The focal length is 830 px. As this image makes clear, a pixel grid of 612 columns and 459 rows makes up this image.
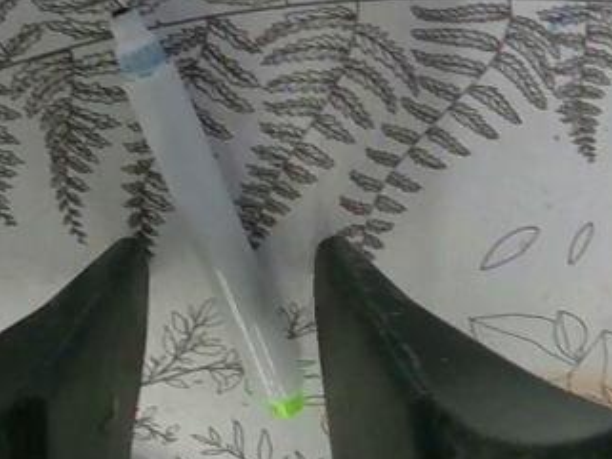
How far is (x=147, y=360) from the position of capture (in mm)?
161

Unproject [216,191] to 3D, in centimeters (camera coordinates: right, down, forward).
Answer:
(-1.6, -0.7, 14.4)

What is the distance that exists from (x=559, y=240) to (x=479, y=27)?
0.149 ft

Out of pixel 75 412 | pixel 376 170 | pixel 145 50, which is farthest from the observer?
pixel 376 170

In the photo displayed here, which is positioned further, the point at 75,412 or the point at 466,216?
the point at 466,216

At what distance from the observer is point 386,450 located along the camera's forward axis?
0.279ft

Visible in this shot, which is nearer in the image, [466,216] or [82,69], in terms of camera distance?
[82,69]

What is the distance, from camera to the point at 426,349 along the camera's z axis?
0.313 ft

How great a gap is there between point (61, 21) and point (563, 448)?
10.8 centimetres

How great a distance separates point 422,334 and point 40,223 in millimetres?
76

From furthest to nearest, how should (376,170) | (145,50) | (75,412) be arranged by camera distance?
(376,170) > (145,50) > (75,412)

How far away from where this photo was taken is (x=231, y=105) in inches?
5.43

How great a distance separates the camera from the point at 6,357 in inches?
3.51

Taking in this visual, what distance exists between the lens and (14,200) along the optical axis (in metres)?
0.141

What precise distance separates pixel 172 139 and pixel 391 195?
0.041m

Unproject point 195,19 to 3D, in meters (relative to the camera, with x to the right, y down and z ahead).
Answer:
(-0.018, -0.034, 0.130)

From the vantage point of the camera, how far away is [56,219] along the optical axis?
5.67 inches

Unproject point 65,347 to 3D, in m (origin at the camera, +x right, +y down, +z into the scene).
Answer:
(-0.027, 0.013, 0.092)

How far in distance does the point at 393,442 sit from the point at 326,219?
74 millimetres

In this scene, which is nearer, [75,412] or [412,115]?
[75,412]

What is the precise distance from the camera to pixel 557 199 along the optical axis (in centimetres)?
15.4

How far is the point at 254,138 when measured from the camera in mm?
141

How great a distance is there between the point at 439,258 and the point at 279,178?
35 millimetres
